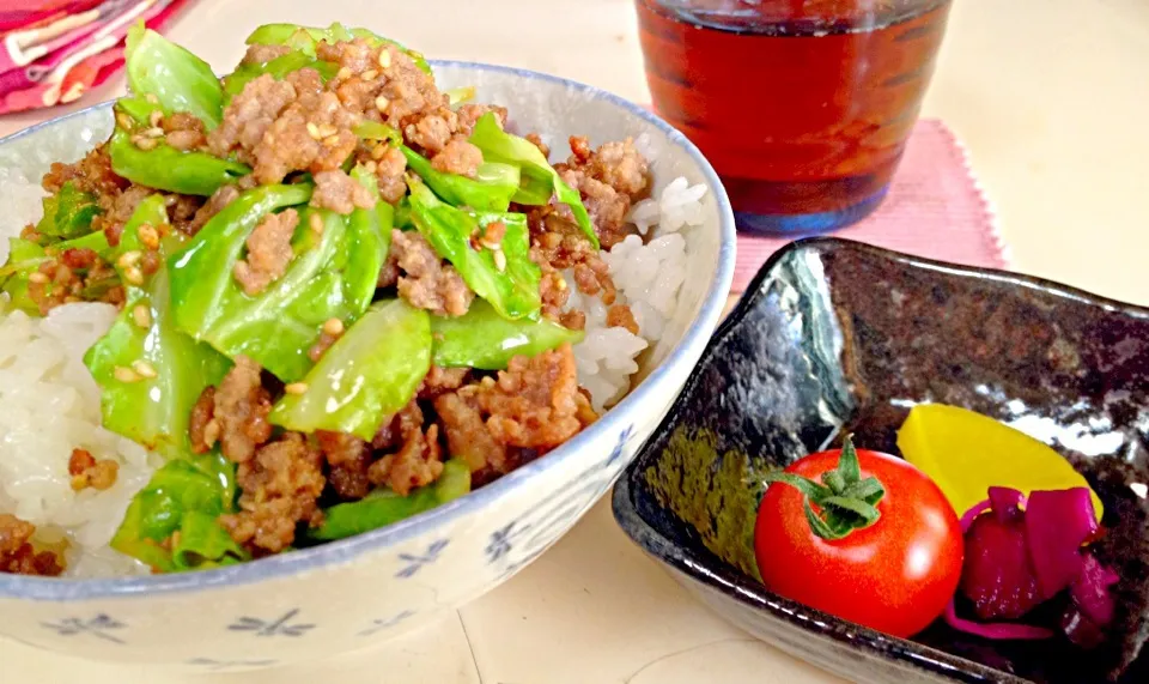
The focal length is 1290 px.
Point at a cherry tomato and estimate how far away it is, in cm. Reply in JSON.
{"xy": [864, 551], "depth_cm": 17.3}
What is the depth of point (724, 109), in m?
0.221
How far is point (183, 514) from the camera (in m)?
0.142
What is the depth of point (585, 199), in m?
0.180
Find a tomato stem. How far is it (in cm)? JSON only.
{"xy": [837, 496], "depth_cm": 17.1}
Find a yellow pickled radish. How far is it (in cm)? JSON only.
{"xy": [982, 456], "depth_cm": 19.3}
